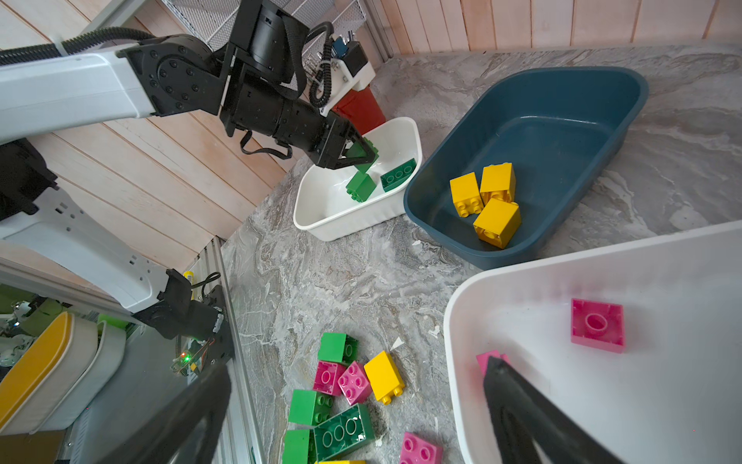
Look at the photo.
What move in the plane perpendicular to the gripper's axis makes the tool tip face the white container at x=655, y=400 head-on in mm? A rough figure will do.
right 222 millimetres / down 103 millimetres

Is the pink lego at x=596, y=318 beyond where the jaws end up after a 200 millimetres advance along their pointing direction?
no

What lateral correction lines the TCP up with the pink lego at x=596, y=318 in mm? A rough figure will do.
right 204 millimetres

